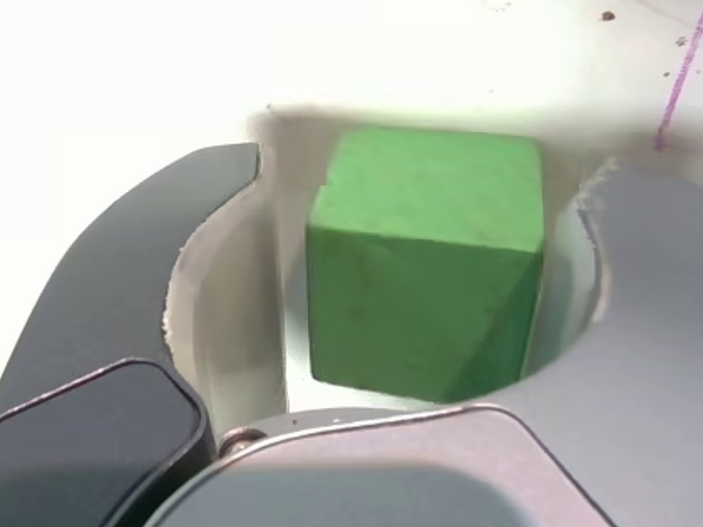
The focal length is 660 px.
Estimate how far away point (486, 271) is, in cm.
10.5
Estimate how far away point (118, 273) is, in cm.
8.6
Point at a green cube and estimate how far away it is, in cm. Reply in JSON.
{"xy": [427, 220], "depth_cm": 10.9}
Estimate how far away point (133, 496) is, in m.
0.061
